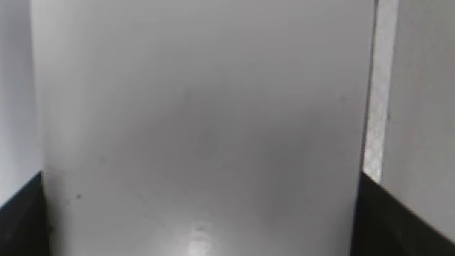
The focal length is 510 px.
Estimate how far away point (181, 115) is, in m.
0.095
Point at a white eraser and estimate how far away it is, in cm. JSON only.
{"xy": [200, 131], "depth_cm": 9.6}
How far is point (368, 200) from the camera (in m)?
0.097
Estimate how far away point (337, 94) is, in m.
0.097
